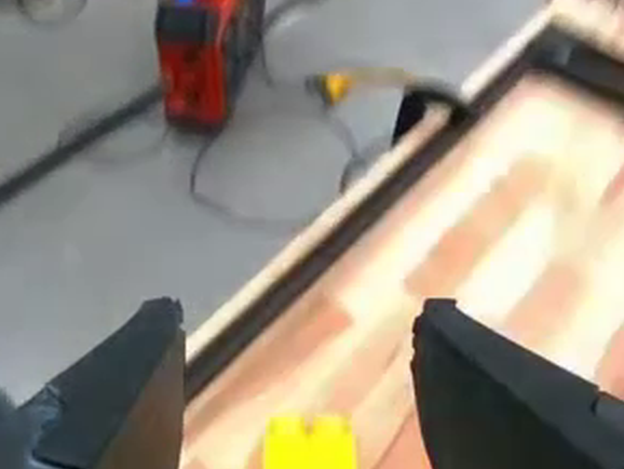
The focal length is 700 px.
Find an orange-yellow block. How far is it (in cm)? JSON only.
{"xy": [309, 457], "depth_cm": 47.6}
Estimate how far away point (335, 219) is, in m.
0.638
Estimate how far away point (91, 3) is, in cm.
243.3
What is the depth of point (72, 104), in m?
2.081
